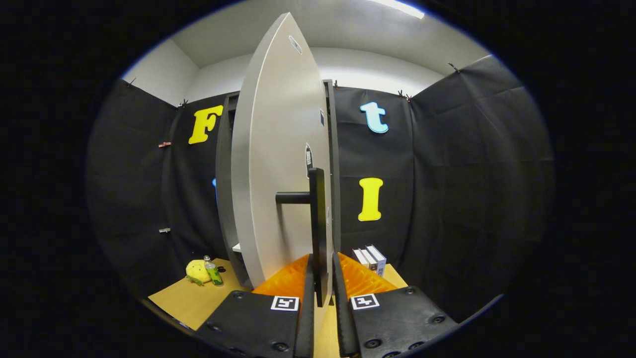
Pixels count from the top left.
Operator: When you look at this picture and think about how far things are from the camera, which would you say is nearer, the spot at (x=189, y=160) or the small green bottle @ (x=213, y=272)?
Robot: the small green bottle @ (x=213, y=272)
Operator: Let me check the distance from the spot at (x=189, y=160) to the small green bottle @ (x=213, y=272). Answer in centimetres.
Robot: about 76.5 cm
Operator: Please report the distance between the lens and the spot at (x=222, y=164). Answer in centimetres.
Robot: about 38.8 cm
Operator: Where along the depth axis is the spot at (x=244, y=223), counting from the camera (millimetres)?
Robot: about 94 mm
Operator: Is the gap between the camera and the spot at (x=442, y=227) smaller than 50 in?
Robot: yes
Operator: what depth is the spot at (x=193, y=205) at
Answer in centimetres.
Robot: about 76.1 cm
